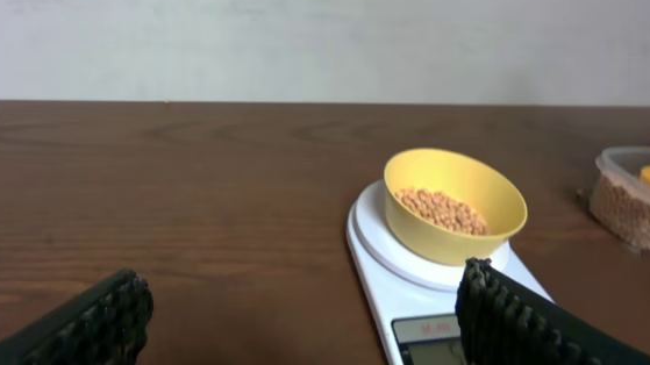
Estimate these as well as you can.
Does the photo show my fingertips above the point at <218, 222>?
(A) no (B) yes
(A) no
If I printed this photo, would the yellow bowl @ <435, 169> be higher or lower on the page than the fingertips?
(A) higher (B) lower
(A) higher
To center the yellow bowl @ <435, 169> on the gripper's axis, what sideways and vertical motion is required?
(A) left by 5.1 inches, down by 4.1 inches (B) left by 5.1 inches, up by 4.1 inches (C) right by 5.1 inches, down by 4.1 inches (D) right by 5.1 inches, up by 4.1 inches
(C) right by 5.1 inches, down by 4.1 inches
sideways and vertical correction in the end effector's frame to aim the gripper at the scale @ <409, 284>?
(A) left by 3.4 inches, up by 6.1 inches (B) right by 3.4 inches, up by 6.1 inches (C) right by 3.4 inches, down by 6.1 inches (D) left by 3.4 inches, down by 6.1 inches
(C) right by 3.4 inches, down by 6.1 inches
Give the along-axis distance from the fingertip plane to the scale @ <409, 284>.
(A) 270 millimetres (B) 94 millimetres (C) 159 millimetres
(C) 159 millimetres
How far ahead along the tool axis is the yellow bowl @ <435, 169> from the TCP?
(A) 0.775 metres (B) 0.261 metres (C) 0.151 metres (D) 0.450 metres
(B) 0.261 metres
